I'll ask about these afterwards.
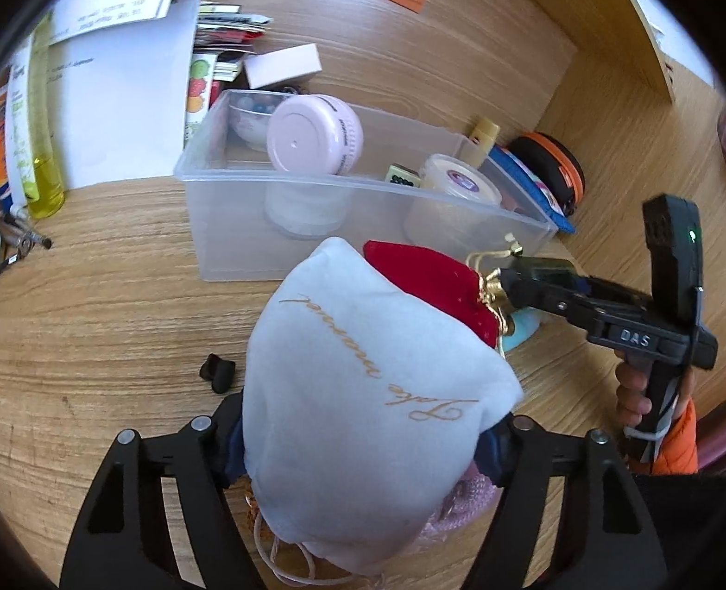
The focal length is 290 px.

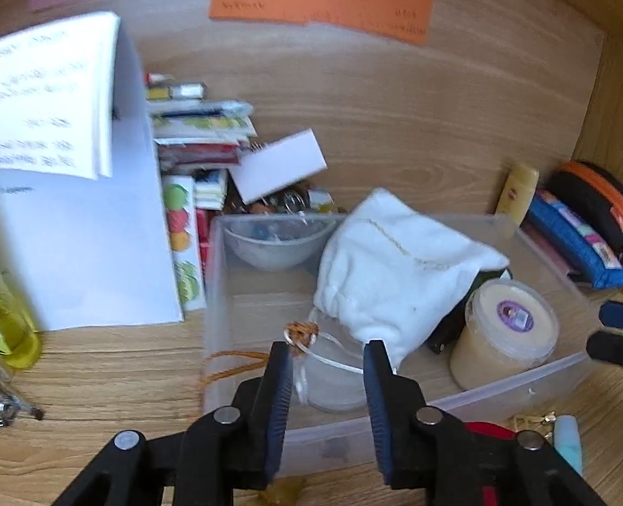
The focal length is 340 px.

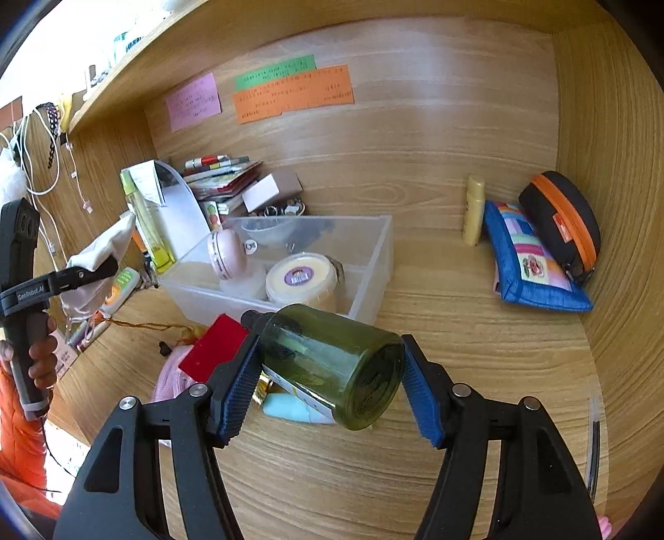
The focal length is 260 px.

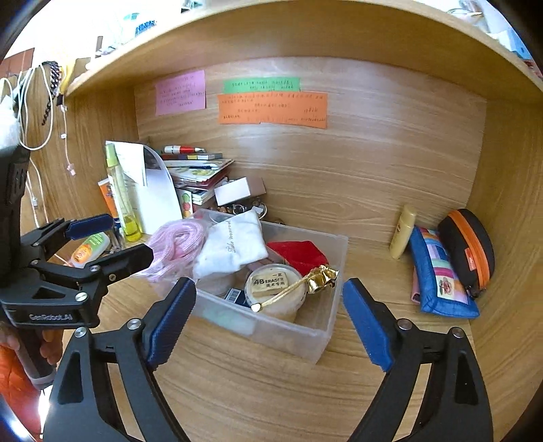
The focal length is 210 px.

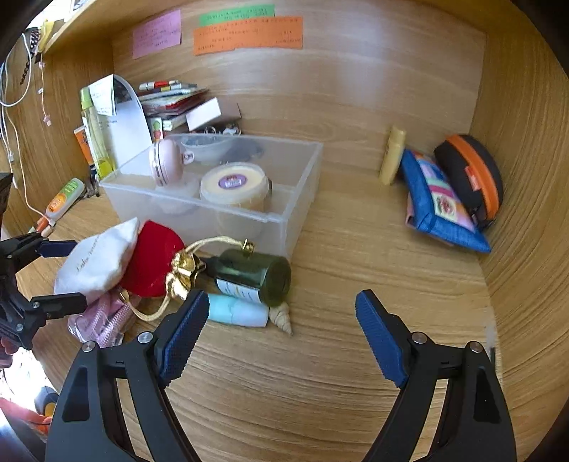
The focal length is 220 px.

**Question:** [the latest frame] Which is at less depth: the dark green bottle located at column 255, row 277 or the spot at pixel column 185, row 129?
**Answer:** The dark green bottle located at column 255, row 277

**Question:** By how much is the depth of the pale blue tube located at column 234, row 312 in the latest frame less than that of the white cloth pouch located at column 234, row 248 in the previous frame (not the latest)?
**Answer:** 9 cm

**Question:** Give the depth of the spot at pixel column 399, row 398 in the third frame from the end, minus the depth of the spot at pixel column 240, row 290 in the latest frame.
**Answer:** 4 cm

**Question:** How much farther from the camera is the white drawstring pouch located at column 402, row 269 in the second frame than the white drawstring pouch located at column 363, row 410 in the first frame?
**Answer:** 11 cm

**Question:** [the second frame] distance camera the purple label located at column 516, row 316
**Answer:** 19 cm

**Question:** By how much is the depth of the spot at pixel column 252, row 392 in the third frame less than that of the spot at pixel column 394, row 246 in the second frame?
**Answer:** 11 cm

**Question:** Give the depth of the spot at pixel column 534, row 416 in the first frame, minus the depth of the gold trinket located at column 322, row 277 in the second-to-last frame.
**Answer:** -5 cm

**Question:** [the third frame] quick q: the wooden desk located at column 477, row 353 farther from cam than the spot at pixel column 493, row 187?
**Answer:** No

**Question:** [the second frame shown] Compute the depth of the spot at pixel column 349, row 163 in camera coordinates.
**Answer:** 35 cm

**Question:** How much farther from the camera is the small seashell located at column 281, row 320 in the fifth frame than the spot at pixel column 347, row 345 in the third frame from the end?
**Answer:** 8 cm

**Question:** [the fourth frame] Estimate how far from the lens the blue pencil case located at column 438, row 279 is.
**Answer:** 22 cm

